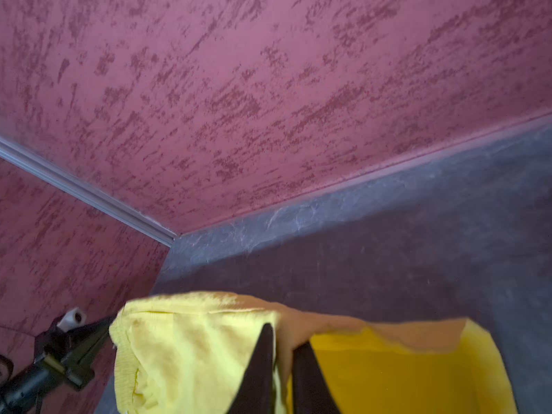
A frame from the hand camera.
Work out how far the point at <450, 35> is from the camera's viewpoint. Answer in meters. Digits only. 0.219
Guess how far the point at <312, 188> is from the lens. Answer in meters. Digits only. 0.436
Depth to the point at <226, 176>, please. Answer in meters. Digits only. 0.473
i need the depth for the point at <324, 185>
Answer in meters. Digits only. 0.417
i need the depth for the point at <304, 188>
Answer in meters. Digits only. 0.457
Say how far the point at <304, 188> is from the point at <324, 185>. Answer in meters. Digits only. 0.050
